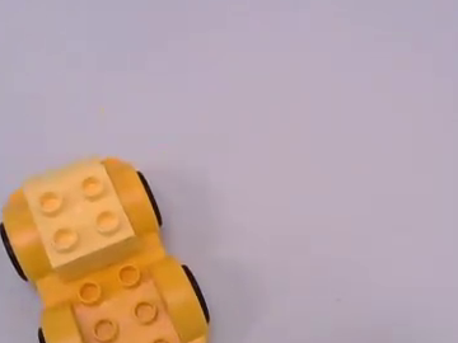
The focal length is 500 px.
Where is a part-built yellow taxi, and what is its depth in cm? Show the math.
Position in the image: (107, 294)
Edge pixels: (41, 303), (164, 247)
Size in pixels = √((164 - 41)² + (303 - 247)²) = 135 px
Real size ≈ 5.1 cm
Depth = focal length × real size / size in pixels = 500 × 5.1 / 135 = 18.9 cm
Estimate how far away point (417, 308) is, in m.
0.23
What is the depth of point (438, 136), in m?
0.27
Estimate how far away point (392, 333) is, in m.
0.22
